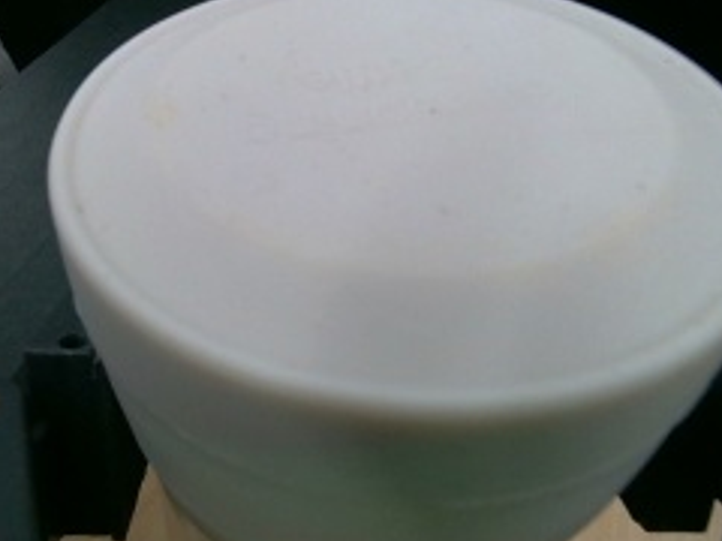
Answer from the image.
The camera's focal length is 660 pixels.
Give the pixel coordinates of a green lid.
No green lid in view, so I can't say.

Need depth of the white lid located at <416, 211> from the camera. In inches, please.
2.3 inches

Measure how far point <154, 187> and point <109, 139> are from each other. In inches, please.
0.3 inches

